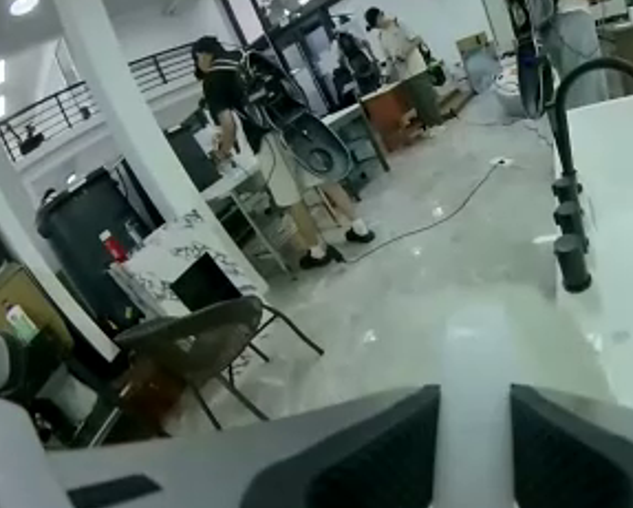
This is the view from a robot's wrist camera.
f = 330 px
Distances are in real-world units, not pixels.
Estimate the distance that separates the point at (190, 279) and the point at (181, 241). Reply in plain English.
Just about 19 cm.
Find the depth of the point at (181, 241). Reply in plain English.
It's 180 cm away.
Which is nearest the camera out of the point at (384, 217) and the point at (190, 279)? Reply in plain English.
The point at (190, 279) is closest.
Guess how far the point at (204, 332) is from the lens. Reply in plain English.
It's roughly 119 cm from the lens.
How distant is the point at (384, 217) from the point at (484, 91)? Reply in plain English.
I'd say 363 cm.
Less than 80 cm from the camera: is that where the point at (197, 60) is?
no
Please determine whether the point at (484, 91) is closer to the camera than the point at (342, 219).
no
